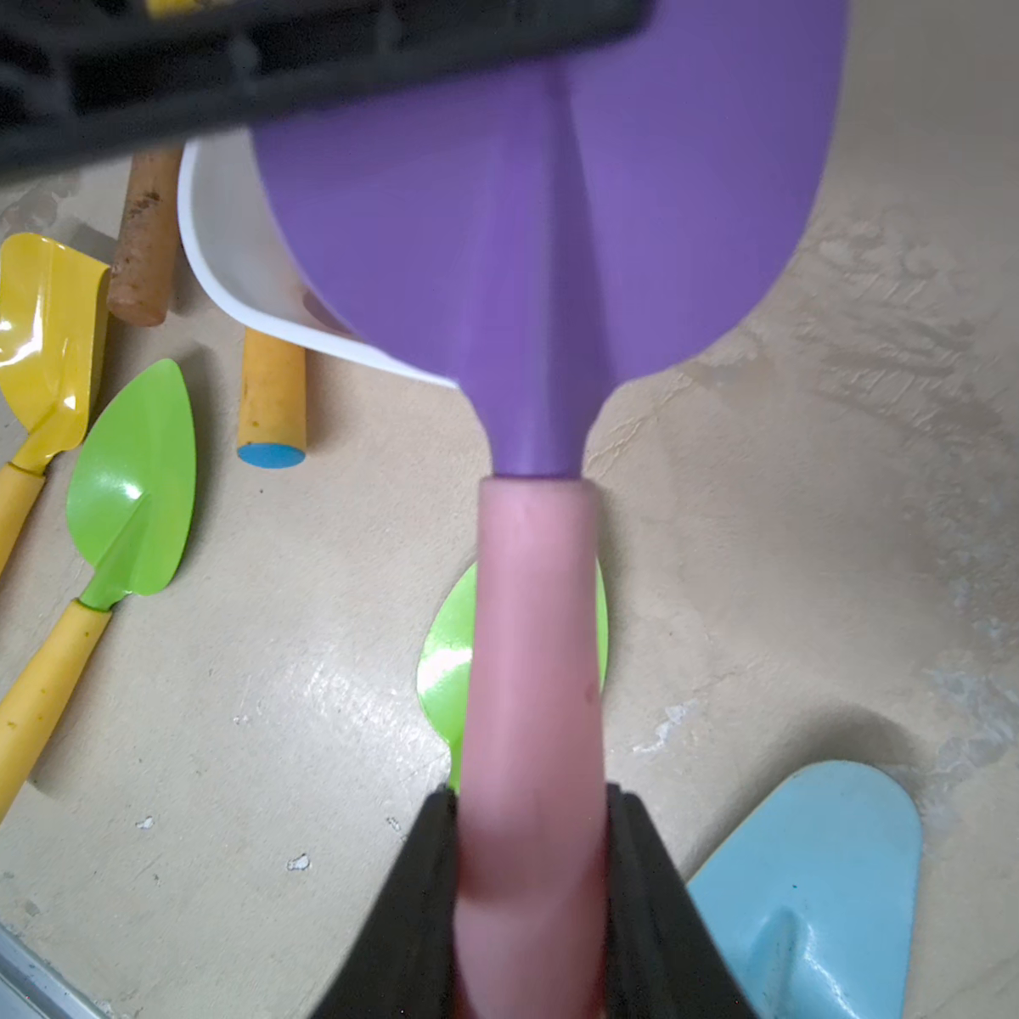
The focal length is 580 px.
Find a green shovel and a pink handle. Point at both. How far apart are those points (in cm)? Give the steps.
Green shovel: at (130, 500), depth ≈ 27.0 cm
Pink handle: at (532, 861), depth ≈ 7.5 cm
Offset in the image plane ≈ 19.4 cm
Depth offset = 27.0 - 7.5 = 19.5 cm
Straight-line distance = √(offset in the image plane² + depth offset²) = √(19.4² + 19.5²) = 27.5 cm
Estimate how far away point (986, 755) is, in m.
0.20
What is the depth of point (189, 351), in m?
0.28
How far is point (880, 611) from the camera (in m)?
0.20
